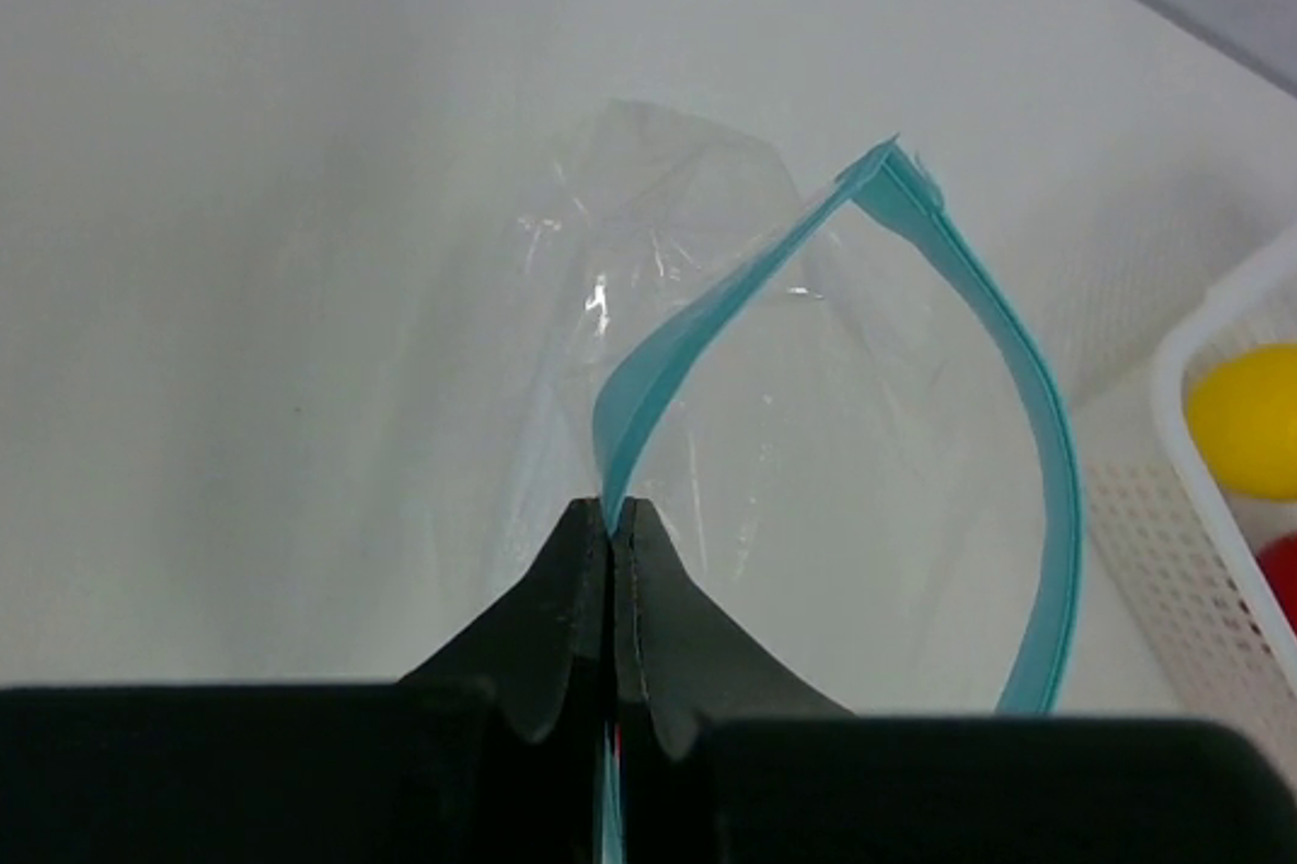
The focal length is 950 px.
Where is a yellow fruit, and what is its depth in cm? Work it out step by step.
Pixel: (1278, 415)
Endpoints: (1276, 344), (1276, 499)
Size in the image = 499 - 344 = 155 px
Physical size ≈ 7.7 cm
Distance = focal length · physical size / size in the image = 950 · 7.7 / 155 = 47.2 cm
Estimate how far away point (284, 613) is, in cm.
34.4
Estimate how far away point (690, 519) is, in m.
0.399
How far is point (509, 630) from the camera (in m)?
0.092
